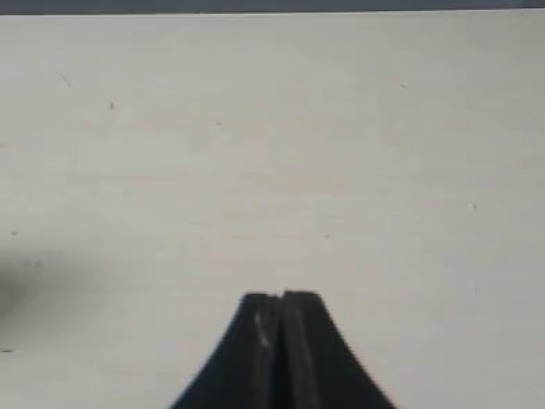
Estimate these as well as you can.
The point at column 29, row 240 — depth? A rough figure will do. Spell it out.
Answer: Three hundred ninety-six millimetres
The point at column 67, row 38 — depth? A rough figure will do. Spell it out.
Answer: Six hundred ten millimetres
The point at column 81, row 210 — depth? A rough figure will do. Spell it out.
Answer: Four hundred eighteen millimetres
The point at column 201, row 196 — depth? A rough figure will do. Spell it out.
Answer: Four hundred thirty millimetres
